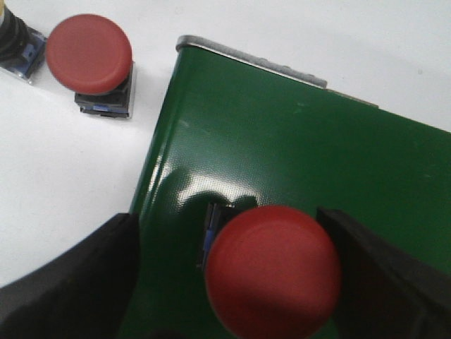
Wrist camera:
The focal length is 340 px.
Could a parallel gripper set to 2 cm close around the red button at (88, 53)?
nope

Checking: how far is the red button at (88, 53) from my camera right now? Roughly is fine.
16 cm

